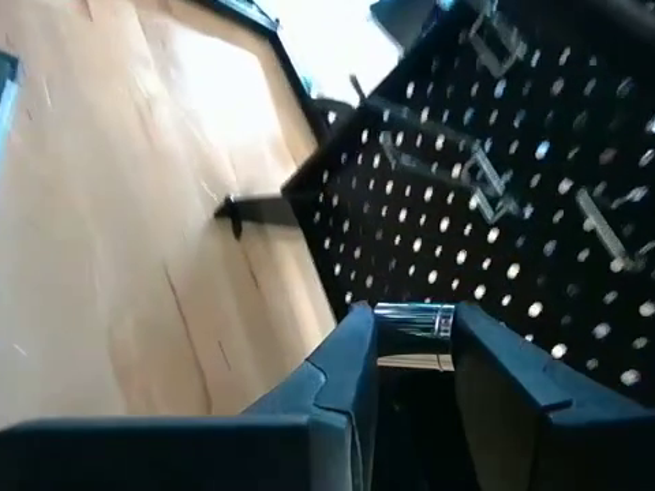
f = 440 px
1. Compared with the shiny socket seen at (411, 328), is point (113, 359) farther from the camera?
yes
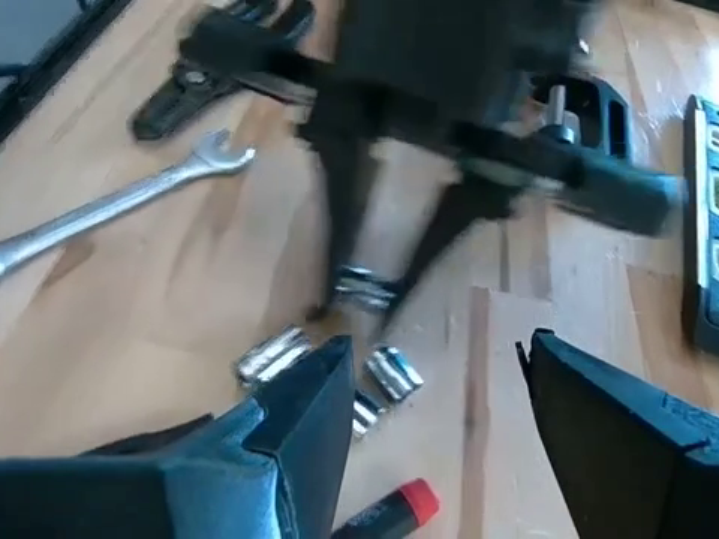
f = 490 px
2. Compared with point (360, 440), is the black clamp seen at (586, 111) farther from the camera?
yes
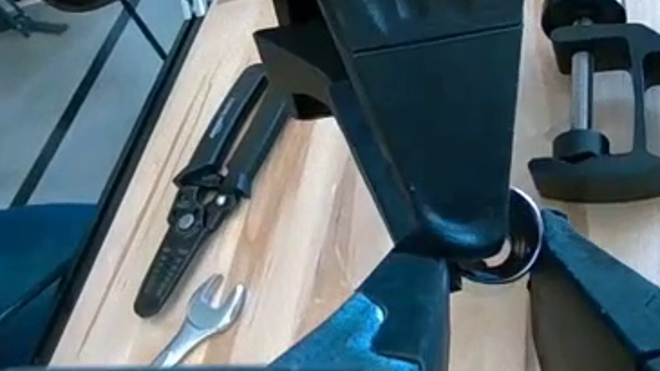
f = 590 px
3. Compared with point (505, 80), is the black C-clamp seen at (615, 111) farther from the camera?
yes
